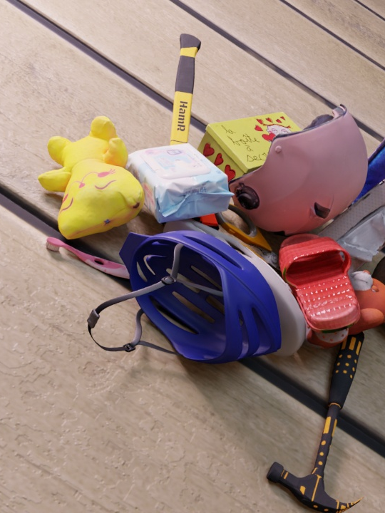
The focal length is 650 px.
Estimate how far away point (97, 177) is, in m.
0.91
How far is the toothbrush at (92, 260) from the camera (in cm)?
90.1
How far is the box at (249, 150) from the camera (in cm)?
123.0
